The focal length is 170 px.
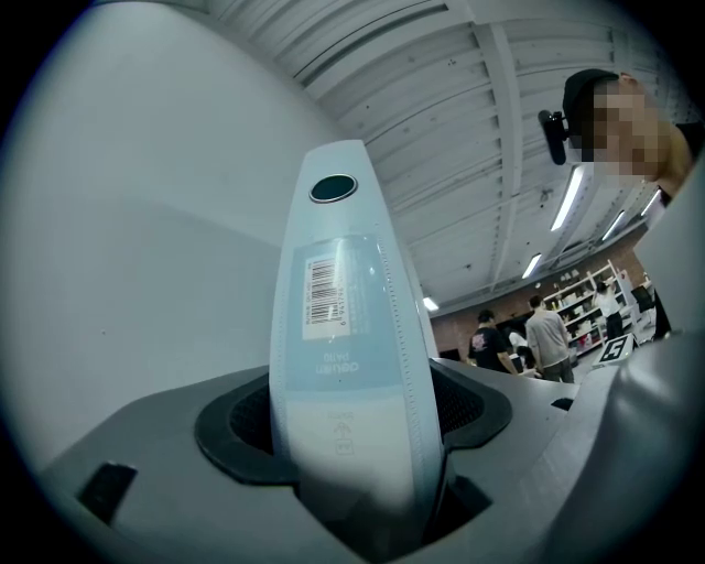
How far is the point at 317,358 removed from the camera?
0.215 ft

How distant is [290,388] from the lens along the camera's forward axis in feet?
0.20

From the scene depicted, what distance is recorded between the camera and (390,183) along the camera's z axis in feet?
4.77

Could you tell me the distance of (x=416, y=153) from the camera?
119.3 cm

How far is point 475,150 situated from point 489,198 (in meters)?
0.73

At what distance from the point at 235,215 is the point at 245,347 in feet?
0.51

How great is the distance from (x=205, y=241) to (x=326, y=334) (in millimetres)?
167

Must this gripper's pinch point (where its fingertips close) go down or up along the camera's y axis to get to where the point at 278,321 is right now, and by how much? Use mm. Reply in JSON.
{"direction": "up", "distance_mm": 34}

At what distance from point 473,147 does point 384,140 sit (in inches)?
32.91

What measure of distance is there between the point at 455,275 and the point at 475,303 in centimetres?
180.1

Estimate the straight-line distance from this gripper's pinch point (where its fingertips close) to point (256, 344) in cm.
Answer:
11.6

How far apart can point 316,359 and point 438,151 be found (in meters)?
1.79

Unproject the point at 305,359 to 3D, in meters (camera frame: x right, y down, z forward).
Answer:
(-0.021, 0.034, 0.066)

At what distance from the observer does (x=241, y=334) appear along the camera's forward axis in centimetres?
14.0

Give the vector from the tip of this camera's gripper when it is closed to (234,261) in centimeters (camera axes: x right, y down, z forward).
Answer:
(-14.0, -7.5, 4.7)

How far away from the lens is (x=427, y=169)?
132.0 centimetres

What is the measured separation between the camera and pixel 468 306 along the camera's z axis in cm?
440.6

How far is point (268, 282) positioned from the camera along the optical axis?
18.6 centimetres

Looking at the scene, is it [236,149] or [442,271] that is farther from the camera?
[442,271]

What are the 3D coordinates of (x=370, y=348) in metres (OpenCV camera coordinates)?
(0.006, 0.028, 0.065)

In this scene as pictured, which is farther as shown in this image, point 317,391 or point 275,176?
point 275,176

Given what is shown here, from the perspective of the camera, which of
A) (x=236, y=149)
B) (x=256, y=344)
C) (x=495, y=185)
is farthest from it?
(x=495, y=185)

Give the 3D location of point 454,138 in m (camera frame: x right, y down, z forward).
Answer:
(0.848, -1.228, 1.036)

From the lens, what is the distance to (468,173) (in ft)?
4.33

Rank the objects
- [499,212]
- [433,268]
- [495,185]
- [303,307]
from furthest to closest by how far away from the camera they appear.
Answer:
1. [433,268]
2. [499,212]
3. [495,185]
4. [303,307]

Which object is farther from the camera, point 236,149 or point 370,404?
point 236,149

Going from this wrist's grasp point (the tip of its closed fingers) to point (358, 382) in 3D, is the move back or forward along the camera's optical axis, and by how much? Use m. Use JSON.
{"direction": "back", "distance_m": 0.050}
